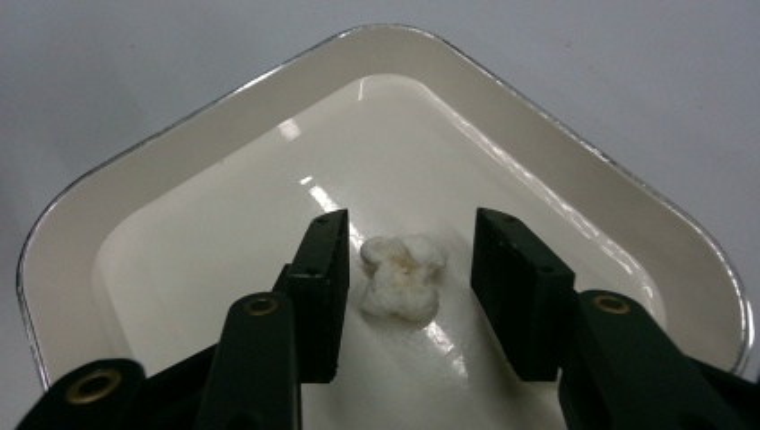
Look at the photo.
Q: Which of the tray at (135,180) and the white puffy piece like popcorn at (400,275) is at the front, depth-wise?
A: white puffy piece like popcorn
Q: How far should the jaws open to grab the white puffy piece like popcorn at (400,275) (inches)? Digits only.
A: 0.7
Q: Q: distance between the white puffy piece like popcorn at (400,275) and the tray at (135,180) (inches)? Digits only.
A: 3.7
